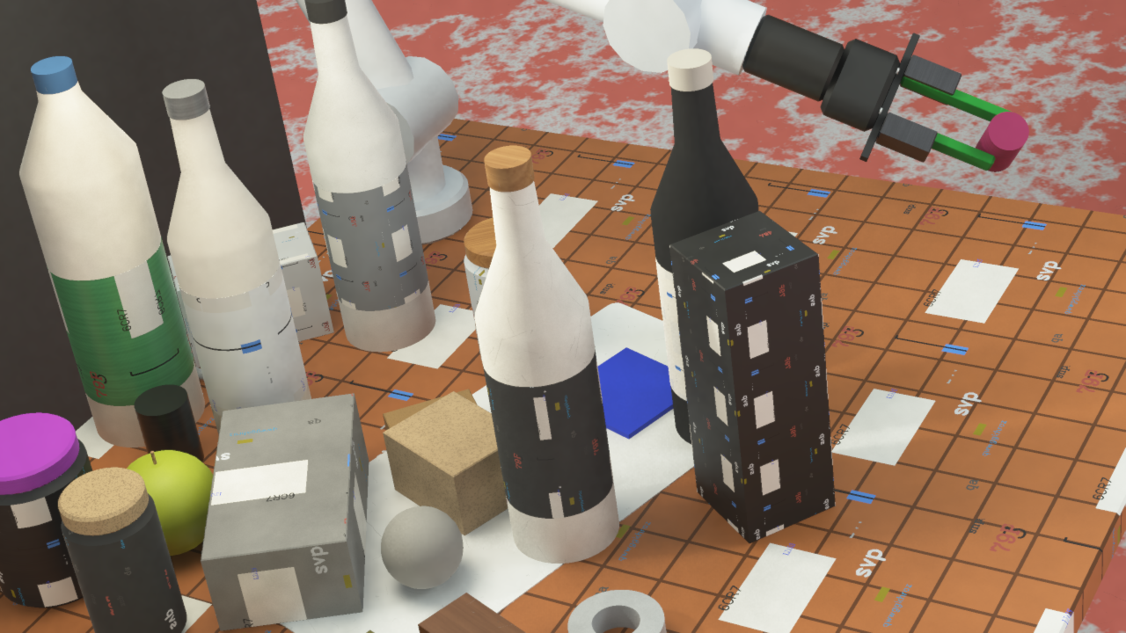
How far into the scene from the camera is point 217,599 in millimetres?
1399

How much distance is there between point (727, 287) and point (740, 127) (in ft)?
6.66

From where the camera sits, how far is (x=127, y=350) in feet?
5.15

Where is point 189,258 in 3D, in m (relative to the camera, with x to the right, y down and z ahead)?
(-0.269, -0.041, 1.485)

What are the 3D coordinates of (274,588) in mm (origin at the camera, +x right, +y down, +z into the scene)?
(-196, 184, 1397)

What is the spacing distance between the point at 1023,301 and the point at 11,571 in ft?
2.62

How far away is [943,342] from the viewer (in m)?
1.60

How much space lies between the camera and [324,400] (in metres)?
1.52

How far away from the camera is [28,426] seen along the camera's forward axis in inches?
56.98

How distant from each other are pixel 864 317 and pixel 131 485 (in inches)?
23.86

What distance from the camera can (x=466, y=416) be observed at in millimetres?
1500

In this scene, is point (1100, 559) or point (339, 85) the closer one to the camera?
point (1100, 559)

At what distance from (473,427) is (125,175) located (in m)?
0.32

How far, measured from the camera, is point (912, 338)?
161.0 cm

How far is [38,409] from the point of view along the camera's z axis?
1.91 m

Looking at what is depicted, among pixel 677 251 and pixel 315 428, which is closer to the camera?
pixel 677 251

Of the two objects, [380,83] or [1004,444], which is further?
[380,83]
